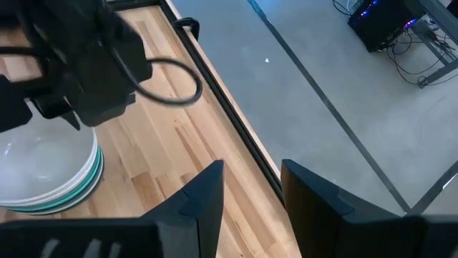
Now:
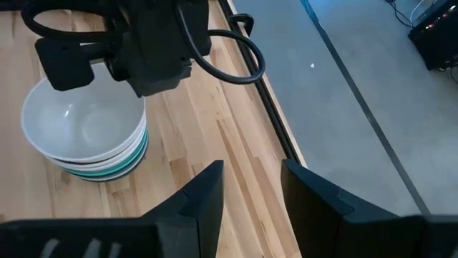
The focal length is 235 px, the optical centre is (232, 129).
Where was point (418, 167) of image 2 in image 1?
[374, 141]
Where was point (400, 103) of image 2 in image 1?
[350, 85]
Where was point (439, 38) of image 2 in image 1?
[373, 23]
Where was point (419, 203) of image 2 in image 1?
[381, 176]
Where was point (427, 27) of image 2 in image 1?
[362, 14]
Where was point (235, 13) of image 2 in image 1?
[179, 18]
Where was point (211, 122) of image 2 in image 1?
[170, 131]
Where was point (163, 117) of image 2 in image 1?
[117, 133]
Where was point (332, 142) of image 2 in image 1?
[296, 131]
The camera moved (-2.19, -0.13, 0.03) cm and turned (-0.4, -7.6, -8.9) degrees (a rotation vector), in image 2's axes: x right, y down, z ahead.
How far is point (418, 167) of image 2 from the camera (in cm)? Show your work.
Same point in image 1: (374, 141)
Lens distortion: small
With the camera's turn undone = (374, 141) rotated by (0.4, 7.6, 8.9) degrees = (416, 167)
Shift in x = 416 − 418 = -2 px, too small to triangulate
Depth ≈ 177.5 cm
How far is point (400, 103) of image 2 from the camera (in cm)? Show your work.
Same point in image 1: (350, 85)
Lens distortion: small
With the camera's turn undone = (350, 85) rotated by (0.4, 7.6, 8.9) degrees = (398, 103)
Shift in x = 398 − 400 = -2 px, too small to triangulate
Depth ≈ 200.8 cm
